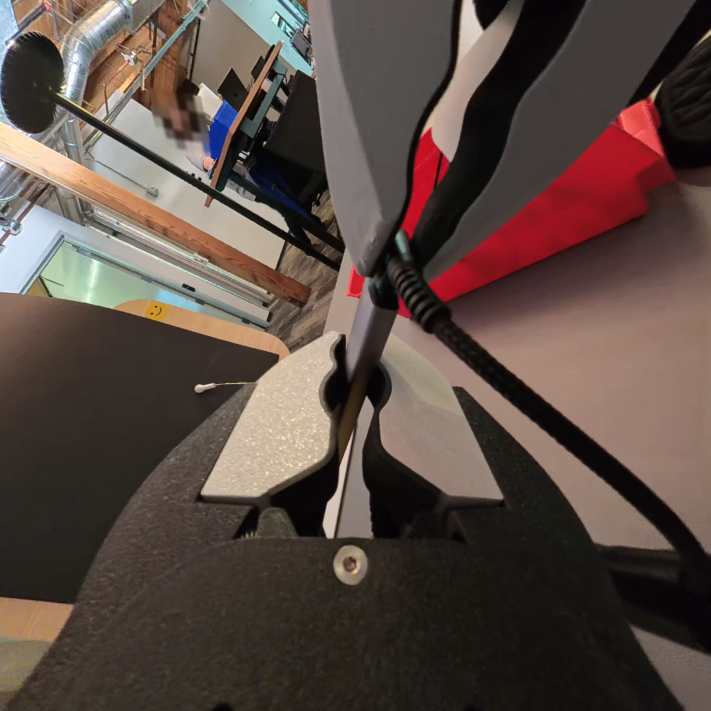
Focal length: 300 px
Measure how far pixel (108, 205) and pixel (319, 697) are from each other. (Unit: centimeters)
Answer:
332.7 cm
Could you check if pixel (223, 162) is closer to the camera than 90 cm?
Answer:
no
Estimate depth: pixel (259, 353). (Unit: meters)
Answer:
0.396 m
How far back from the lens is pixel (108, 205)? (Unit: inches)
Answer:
94.5 in
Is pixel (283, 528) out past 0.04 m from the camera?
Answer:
yes
